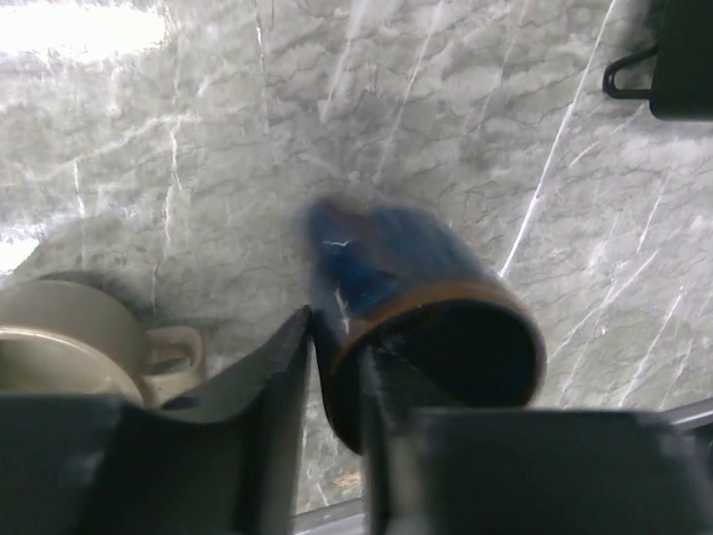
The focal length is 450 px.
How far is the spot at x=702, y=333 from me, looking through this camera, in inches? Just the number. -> 11.1
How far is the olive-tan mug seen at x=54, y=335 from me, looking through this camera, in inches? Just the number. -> 4.7
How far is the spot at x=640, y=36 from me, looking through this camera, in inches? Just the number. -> 7.8
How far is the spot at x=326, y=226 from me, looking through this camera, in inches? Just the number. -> 6.5
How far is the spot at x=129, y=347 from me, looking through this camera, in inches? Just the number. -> 5.5
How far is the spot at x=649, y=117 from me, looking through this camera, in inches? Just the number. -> 8.5
